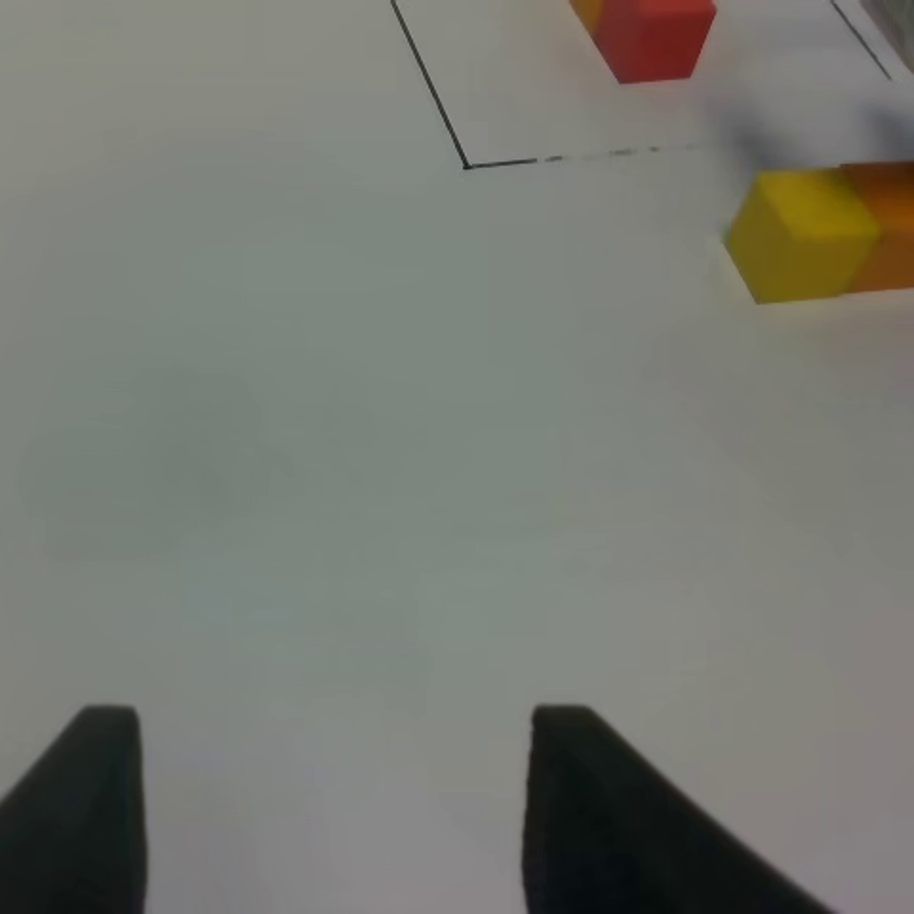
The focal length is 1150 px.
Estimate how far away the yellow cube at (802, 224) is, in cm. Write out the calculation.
Real span: about 5.4 cm
Edges: (800, 172), (806, 299)
Span in pixels = sqrt((806 - 800)^2 + (299 - 172)^2) = 127 px
Depth = focal length * real span / span in pixels = 1150 * 5.4 / 127 = 48.9 cm
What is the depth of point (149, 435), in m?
0.43
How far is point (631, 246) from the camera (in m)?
0.52
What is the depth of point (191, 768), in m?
0.35
